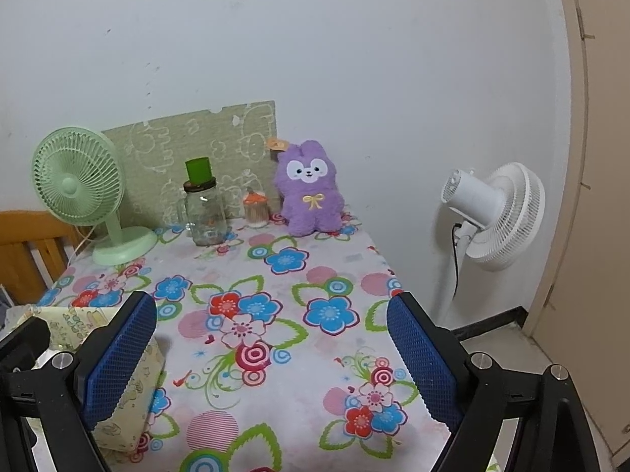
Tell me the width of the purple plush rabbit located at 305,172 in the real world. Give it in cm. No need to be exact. 12 centimetres wide.
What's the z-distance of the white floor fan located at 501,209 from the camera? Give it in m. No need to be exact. About 0.60 metres.
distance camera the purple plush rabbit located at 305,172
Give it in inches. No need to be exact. The depth is 26 inches.
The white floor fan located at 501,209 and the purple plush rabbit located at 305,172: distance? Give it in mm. That's roughly 493 millimetres.
